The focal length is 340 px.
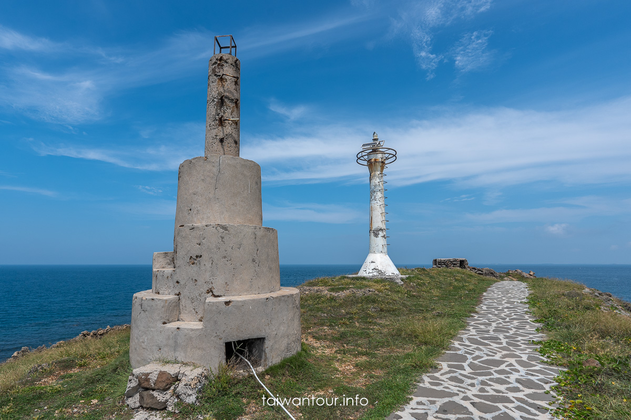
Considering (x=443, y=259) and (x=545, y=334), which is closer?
(x=545, y=334)

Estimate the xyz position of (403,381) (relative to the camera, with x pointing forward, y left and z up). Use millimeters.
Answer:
(5703, -1487, -2915)

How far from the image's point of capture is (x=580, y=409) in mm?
4547

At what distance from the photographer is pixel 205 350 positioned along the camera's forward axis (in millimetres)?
5203

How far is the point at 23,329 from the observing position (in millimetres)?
22391

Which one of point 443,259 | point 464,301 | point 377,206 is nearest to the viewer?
point 464,301

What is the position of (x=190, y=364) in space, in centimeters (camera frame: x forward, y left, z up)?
(516, 193, -237)

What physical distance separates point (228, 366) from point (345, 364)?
106 inches

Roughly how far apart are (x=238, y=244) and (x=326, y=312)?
22.1 feet

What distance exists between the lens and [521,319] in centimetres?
1092

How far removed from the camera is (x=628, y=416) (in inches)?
153

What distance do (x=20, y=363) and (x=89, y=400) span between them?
6.33 metres

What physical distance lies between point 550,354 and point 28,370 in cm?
1103

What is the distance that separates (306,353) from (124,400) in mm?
3146

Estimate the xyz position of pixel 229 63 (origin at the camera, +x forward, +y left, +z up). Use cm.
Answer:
(682, 175, 297)

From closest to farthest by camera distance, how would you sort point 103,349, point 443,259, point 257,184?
point 257,184 → point 103,349 → point 443,259

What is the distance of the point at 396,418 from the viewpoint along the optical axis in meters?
4.50

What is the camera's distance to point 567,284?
1967cm

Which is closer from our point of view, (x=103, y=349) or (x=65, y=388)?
(x=65, y=388)

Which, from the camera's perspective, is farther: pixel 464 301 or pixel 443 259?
pixel 443 259

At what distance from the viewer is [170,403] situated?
184 inches

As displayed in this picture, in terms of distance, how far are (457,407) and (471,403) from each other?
0.30m

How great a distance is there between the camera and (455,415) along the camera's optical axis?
181 inches
